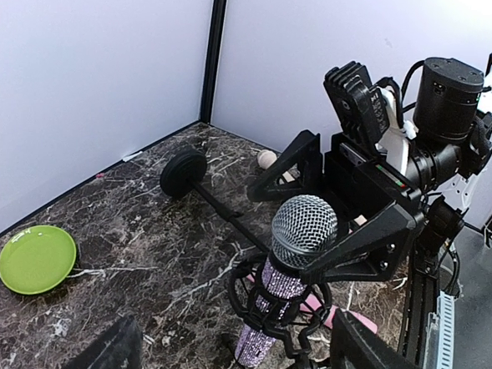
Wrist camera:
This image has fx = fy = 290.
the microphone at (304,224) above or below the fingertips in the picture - above
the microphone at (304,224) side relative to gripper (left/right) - right
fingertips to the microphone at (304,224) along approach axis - 10 cm
